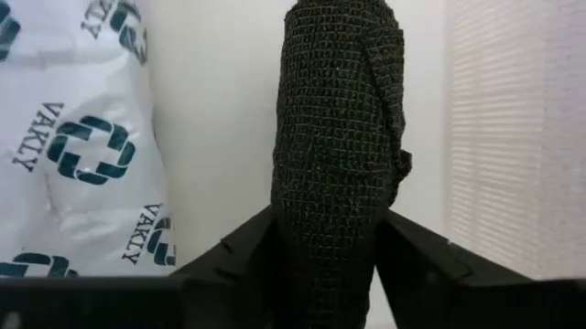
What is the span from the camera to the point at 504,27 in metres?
0.164

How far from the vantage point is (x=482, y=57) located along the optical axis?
0.548 ft

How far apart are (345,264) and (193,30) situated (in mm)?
124

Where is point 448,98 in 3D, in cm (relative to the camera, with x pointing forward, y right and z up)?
(17.1, 8.9, 3.9)

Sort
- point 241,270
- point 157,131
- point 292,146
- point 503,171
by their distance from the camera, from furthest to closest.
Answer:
point 503,171, point 157,131, point 292,146, point 241,270

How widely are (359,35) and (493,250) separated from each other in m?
0.159

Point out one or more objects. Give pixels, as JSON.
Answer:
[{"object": "patterned packet", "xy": [79, 137]}]

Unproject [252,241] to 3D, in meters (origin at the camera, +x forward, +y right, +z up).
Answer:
(0.074, -0.011, -0.019)

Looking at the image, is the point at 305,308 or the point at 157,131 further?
the point at 157,131

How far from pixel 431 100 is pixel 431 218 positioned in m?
0.071

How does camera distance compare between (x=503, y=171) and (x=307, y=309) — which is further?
(x=503, y=171)

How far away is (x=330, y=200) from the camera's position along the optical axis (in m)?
0.077

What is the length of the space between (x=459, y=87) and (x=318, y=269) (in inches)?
5.81

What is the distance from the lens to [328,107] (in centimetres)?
7.8

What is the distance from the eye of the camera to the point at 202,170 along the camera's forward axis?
0.481 feet

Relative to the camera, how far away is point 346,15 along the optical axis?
78 millimetres

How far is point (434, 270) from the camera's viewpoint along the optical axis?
6.2cm

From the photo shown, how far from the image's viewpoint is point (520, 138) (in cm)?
16.0
